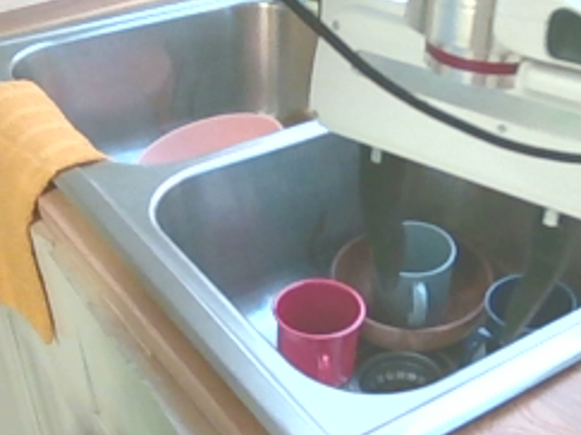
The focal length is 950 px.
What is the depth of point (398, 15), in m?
0.466
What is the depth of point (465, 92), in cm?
46.4
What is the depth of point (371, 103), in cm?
49.6
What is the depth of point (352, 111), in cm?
50.5
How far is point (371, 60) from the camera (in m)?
0.488
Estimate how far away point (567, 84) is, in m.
0.423
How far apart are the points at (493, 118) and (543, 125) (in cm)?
2.6
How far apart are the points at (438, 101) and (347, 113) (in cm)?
5.7
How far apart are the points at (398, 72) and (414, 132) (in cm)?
3.1
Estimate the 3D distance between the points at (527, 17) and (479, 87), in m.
0.058
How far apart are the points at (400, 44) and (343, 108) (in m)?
0.053
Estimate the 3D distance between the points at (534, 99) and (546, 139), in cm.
2.0
